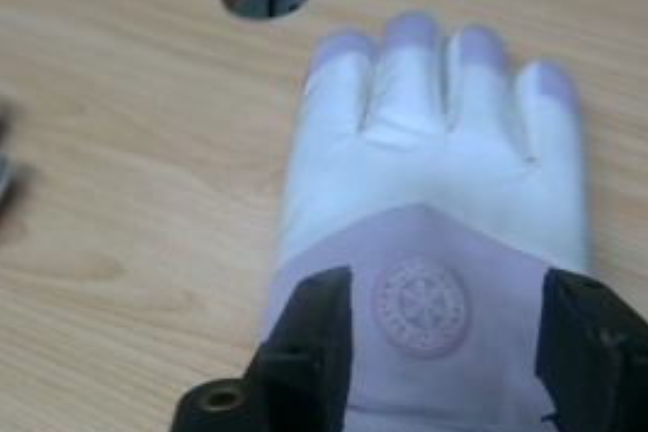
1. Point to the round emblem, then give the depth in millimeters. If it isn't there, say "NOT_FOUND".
(421, 309), 150 millimeters
